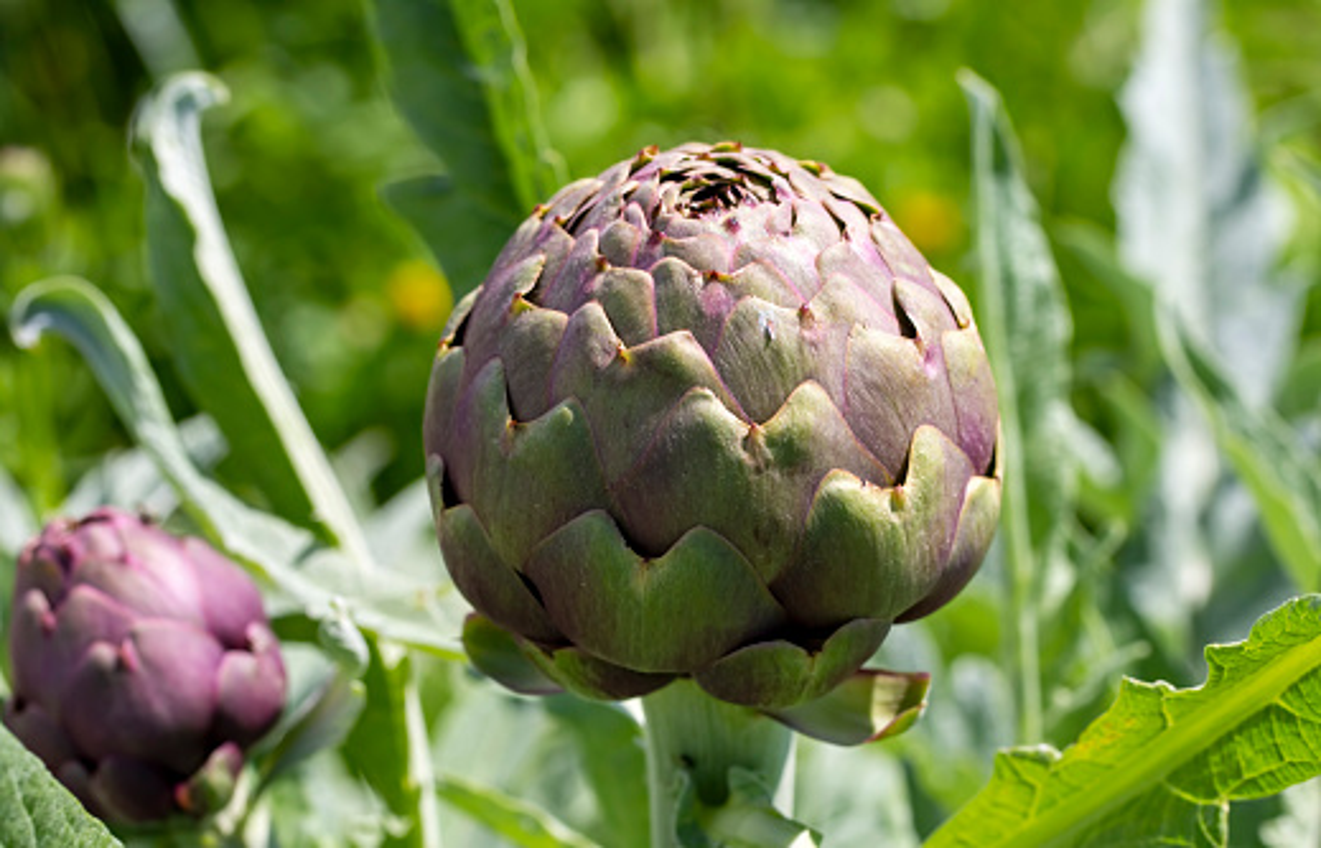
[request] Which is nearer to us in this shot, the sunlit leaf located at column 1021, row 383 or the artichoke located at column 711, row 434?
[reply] artichoke
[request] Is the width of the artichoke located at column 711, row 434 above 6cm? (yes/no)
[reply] yes
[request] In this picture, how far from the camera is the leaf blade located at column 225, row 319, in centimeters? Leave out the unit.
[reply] 57.7
